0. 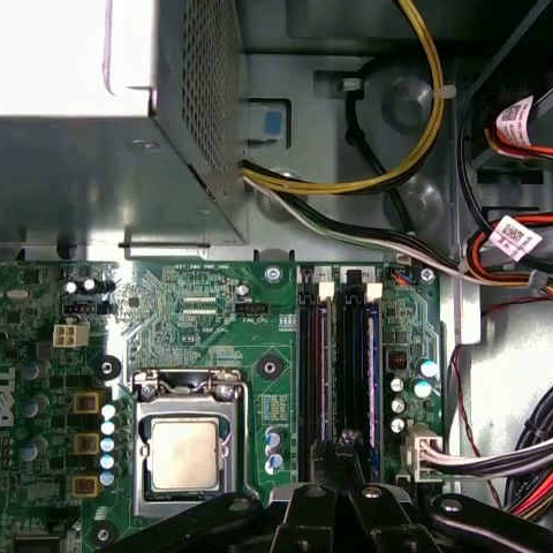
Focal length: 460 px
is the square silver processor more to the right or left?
left
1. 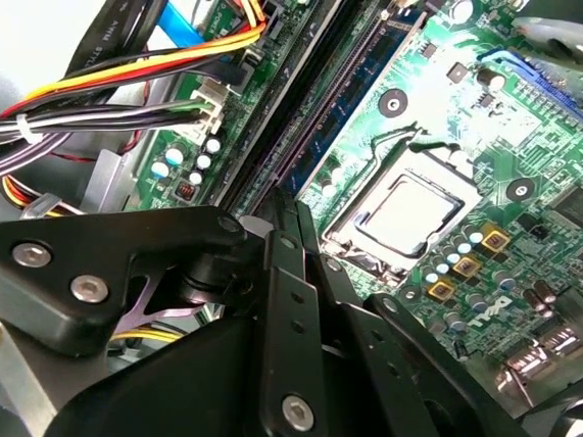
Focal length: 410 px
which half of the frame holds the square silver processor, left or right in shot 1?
right
